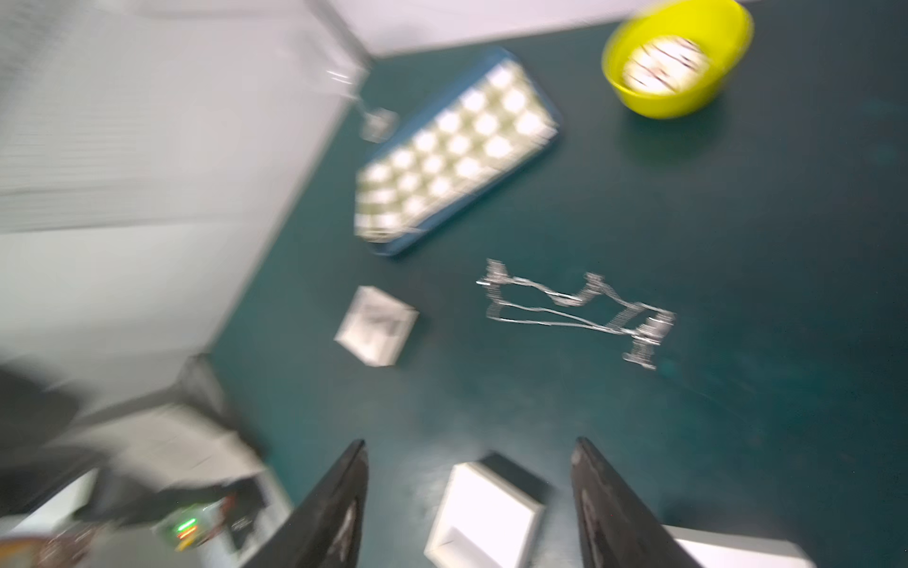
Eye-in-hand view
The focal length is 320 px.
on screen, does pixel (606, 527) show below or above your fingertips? Pixel (606, 527) appears below the fingertips in the photo.
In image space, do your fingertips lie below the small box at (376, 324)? Yes.
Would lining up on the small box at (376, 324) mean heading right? No.
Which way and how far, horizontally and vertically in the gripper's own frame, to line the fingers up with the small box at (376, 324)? The gripper should go 109 mm to the left and 136 mm down.
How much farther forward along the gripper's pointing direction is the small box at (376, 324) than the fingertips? 265 mm or so.
